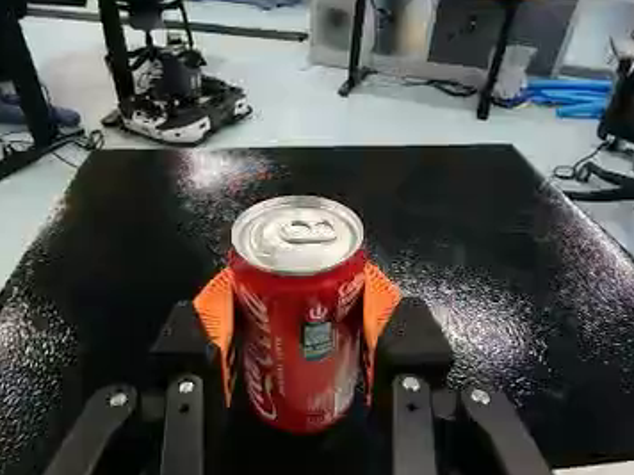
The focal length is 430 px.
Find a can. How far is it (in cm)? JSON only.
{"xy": [296, 246], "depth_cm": 16.8}
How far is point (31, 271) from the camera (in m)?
0.299
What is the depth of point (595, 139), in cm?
242.1
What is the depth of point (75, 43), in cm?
366.1
